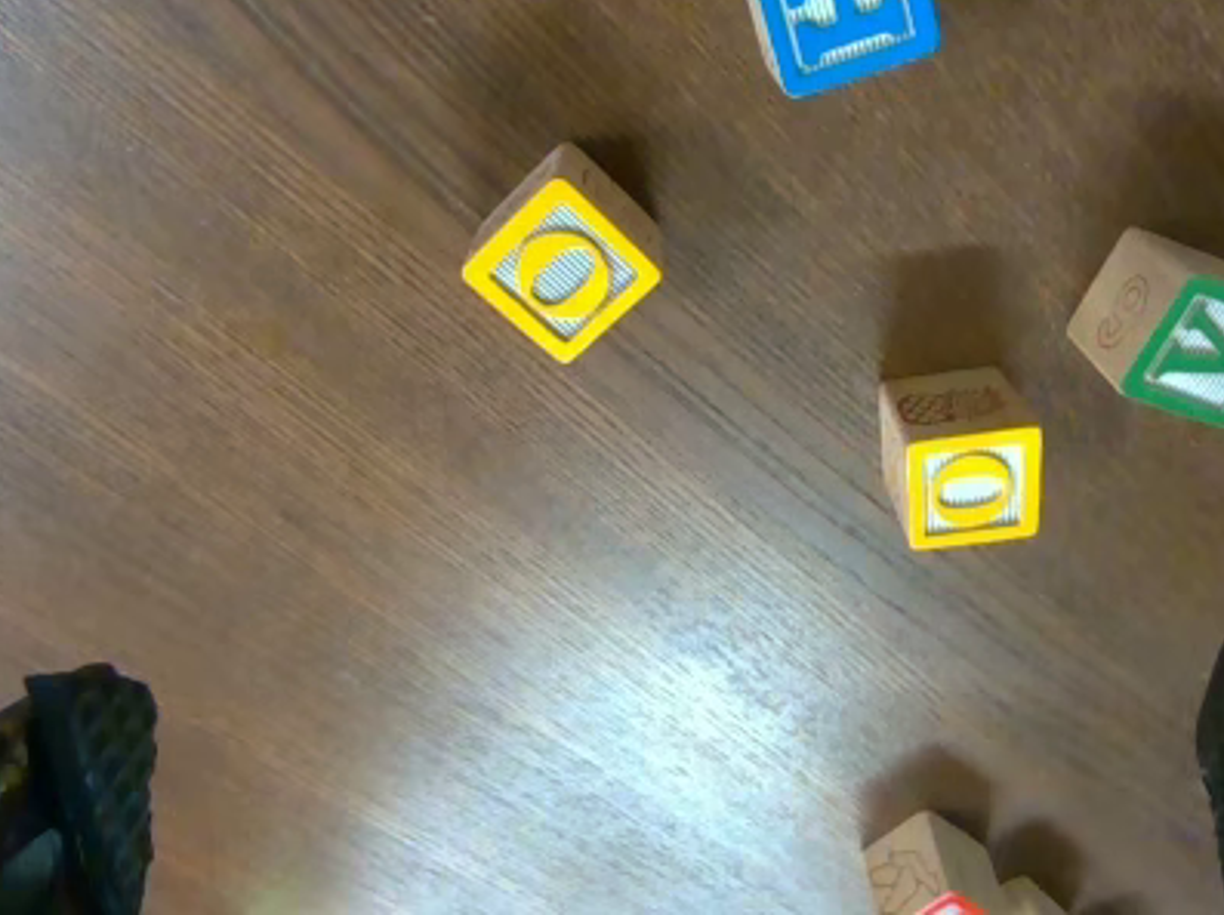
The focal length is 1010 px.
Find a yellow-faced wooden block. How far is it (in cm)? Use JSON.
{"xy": [957, 420], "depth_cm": 22.9}
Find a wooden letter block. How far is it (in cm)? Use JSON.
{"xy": [565, 248], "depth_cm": 20.4}
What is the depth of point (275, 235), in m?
0.234
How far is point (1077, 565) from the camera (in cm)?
27.6
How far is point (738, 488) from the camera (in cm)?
26.5
